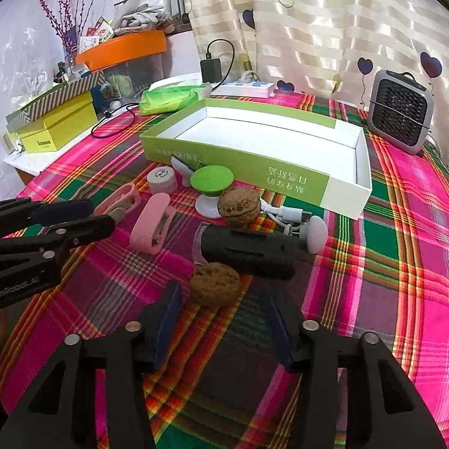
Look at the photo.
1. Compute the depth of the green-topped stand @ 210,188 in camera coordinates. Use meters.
About 0.151 meters.
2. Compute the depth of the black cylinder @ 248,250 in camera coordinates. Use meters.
About 0.126 meters.
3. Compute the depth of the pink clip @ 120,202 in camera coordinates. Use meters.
About 0.172 meters.
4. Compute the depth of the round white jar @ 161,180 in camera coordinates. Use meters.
About 0.182 meters.
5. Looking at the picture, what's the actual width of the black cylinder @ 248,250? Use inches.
About 1.1 inches.
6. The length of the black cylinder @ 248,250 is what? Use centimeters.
About 5.9 centimeters.
